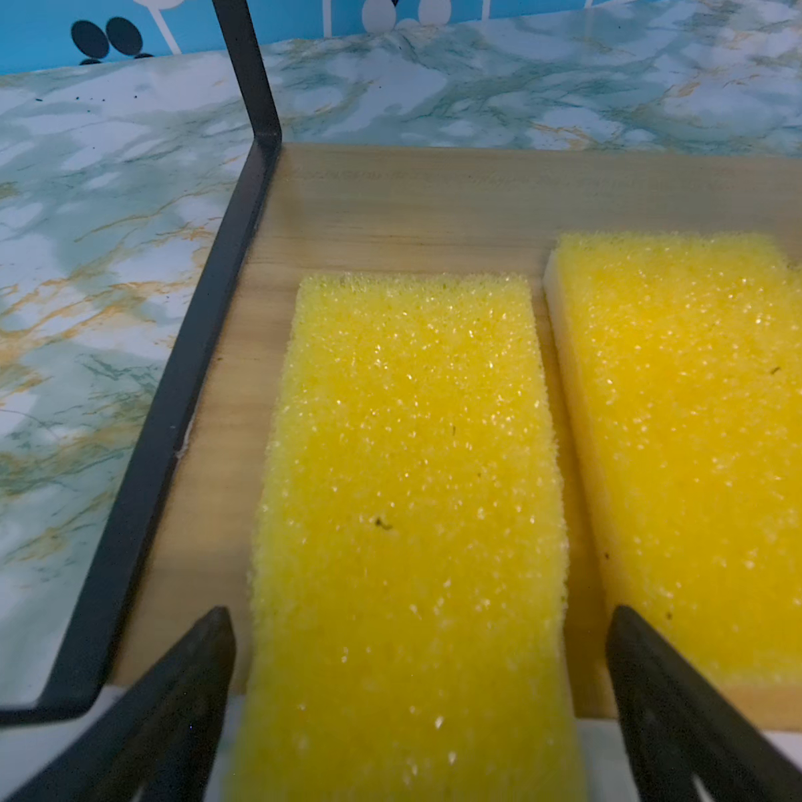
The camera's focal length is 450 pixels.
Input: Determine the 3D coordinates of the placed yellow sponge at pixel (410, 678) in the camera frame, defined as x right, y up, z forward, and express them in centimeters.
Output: -0.2, -5.3, 8.3
